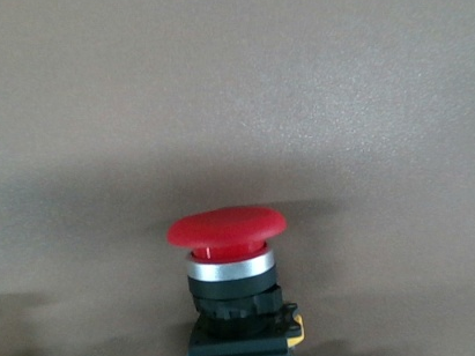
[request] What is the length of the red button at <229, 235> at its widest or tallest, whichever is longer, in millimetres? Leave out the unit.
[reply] 37
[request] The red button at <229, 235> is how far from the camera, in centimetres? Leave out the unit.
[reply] 14.8
